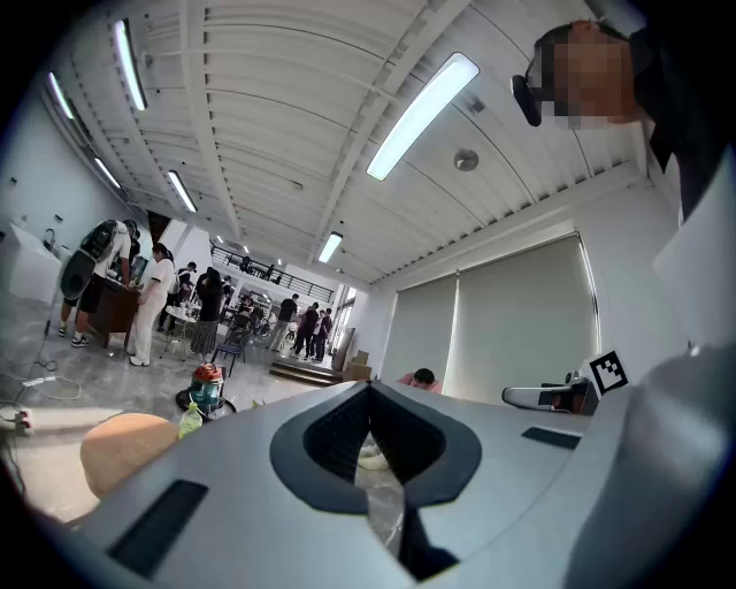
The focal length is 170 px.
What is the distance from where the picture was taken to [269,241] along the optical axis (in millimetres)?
3857

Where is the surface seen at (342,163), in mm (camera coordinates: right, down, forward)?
(-272, -1510, 1691)

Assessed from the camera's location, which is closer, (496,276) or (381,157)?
(381,157)

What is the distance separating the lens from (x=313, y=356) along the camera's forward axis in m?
5.061

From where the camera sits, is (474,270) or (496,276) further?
(474,270)

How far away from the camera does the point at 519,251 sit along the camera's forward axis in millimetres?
1726

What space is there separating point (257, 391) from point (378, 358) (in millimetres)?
2438

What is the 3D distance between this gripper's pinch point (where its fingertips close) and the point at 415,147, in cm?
199.2

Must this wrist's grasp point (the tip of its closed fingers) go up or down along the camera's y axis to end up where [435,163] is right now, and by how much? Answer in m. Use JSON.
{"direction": "up", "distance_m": 1.402}

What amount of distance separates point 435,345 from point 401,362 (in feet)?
2.723

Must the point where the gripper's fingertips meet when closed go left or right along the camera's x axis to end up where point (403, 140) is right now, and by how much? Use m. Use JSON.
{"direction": "right", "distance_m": 0.269}

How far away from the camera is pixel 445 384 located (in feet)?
7.063

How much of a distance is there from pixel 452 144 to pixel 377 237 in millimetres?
1839

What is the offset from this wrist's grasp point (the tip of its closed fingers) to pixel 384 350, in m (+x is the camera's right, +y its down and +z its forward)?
(0.403, 1.141, 3.643)

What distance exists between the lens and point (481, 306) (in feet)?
6.883

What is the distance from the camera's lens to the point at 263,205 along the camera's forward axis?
2.610 metres

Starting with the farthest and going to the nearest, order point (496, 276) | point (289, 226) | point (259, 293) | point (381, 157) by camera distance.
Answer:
1. point (259, 293)
2. point (289, 226)
3. point (496, 276)
4. point (381, 157)

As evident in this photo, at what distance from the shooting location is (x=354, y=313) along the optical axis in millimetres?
5123

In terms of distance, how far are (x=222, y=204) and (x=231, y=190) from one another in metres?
0.395

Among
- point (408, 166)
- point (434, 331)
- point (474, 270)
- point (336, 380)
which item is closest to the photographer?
point (408, 166)

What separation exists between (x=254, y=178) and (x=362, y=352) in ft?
13.599

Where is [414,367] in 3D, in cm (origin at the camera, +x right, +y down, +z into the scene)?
(82.6, 121.4, 279.4)

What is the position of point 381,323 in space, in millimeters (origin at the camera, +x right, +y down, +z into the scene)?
(352, 639, 4020)

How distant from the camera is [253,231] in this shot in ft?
11.618

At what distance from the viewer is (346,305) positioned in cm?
557.2

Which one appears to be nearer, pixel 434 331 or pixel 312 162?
pixel 312 162

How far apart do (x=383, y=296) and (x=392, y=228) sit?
2.099 meters
